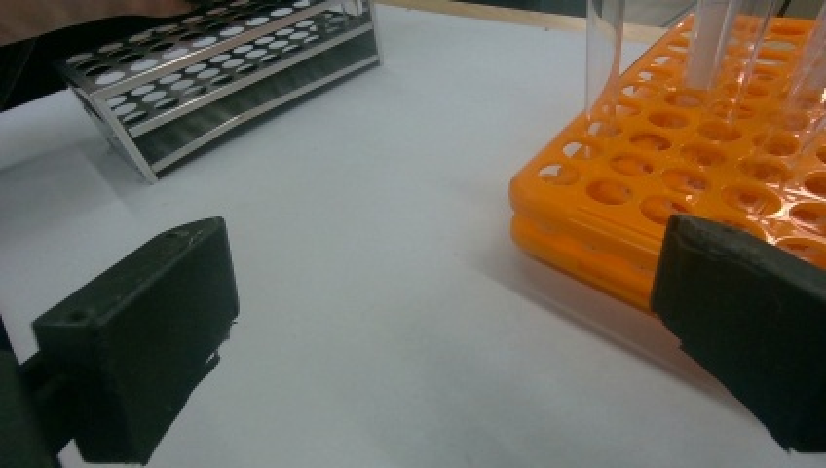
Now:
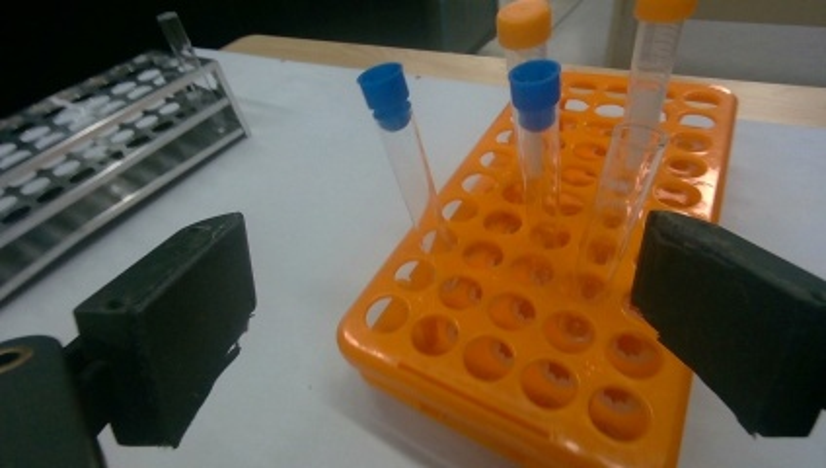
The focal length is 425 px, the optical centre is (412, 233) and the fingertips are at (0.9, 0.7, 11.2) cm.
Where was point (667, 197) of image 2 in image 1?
out of view
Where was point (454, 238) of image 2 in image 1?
[619, 128]
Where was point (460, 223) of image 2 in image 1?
[624, 117]
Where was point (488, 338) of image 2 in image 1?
[662, 197]
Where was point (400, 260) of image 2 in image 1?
[566, 139]
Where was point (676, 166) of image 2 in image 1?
out of view
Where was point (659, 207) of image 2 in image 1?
out of view
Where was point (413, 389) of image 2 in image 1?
[579, 240]
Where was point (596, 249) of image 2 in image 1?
[774, 144]
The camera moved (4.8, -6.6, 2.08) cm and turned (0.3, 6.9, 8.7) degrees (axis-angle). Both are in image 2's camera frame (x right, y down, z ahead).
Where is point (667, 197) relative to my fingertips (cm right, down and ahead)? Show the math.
In image 1: out of view, so can't triangulate
Depth by eye ≈ 19.7 cm
Right of the camera = (x − centre x) × depth / focal length = (667 − 412) × 19.7 / 425 = 11.8 cm
Down from the camera = (y − centre y) × depth / focal length = (197 − 233) × 19.7 / 425 = -1.7 cm
Offset = (right, down, depth) − fingertips = (11.8, -1.7, 19.7) − (0.9, 0.7, 11.2) = (10.9, -2.4, 8.5) cm
Between the fingers? no
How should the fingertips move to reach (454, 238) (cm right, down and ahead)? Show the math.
In image 1: (619, 128)
Lens distortion: small
With the camera's turn undone = (619, 128) rotated by (-0.3, -6.9, -8.7) degrees = (542, 110)
Shift in y = 110 − 238 = -128 px
Pixels from centre = 110 − 233 = -123 px
Depth = (focal length × move down − pixels from centre × move ahead) / shift = (425 × (-6.6) − (-123) × 2.08) / (-128) = (-2805 − (-255.84)) / (-128) = -2549.16 / (-128) = 19.9 cm
Right of the camera = (x − centre x) × depth / focal length = (454 − 412) × 19.9 / 425 = 2.0 cm
Down from the camera = (y − centre y) × depth / focal length = (238 − 233) × 19.9 / 425 = 0.2 cm
Offset = (right, down, depth) − fingertips = (2.0, 0.2, 19.9) − (0.9, 0.7, 11.2) = (1.1, -0.5, 8.7) cm
Between the fingers? no
